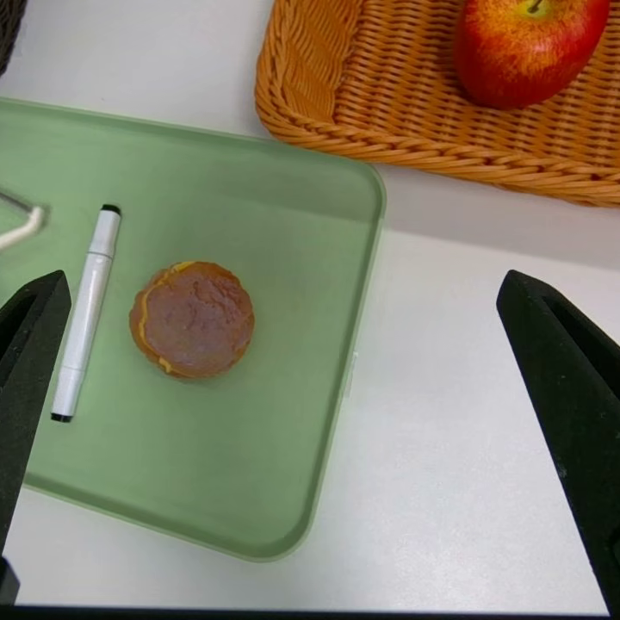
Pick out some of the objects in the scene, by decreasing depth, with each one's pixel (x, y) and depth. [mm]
white marker: [101, 251]; 391 mm
brown round pastry: [194, 319]; 326 mm
red apple: [508, 53]; 306 mm

